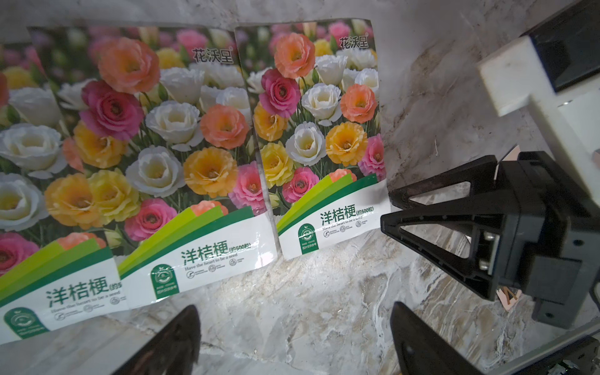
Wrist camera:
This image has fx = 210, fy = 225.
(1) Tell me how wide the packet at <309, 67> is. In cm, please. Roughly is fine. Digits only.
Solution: 11
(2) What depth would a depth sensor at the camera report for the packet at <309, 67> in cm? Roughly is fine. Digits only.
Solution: 17
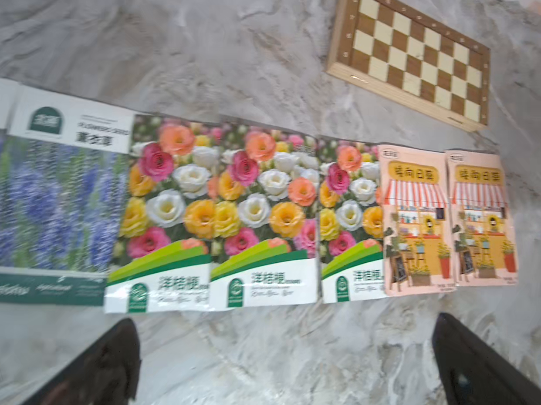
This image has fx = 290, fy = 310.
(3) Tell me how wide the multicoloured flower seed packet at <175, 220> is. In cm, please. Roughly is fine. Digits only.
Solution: 11
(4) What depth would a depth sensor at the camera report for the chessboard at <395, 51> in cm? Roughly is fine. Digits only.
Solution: 38
